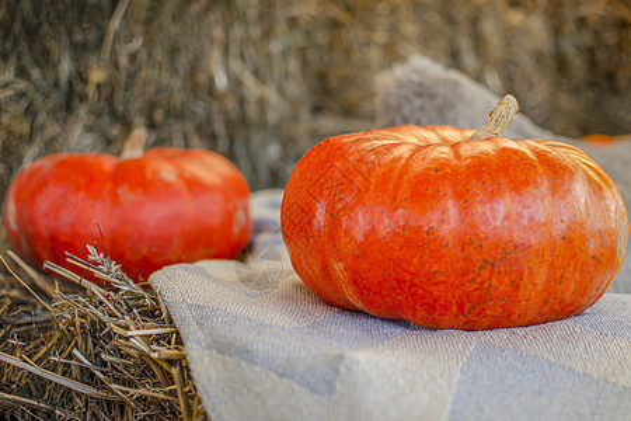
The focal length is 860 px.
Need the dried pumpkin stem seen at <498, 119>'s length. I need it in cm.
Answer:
5.2
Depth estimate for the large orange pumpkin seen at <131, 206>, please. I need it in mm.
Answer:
932
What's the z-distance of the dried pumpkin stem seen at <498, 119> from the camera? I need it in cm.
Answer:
76.8
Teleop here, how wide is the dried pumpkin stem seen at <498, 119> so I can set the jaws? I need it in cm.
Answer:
2.0
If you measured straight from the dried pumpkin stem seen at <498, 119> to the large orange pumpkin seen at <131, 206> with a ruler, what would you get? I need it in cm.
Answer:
40.7
